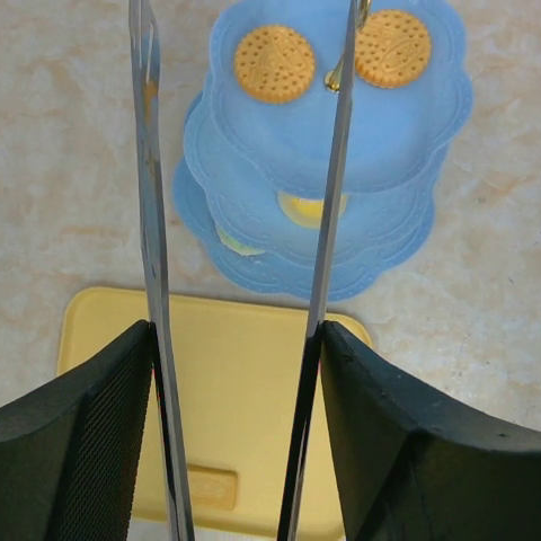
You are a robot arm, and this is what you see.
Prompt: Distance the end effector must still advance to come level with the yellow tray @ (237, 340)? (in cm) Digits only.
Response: 17.9

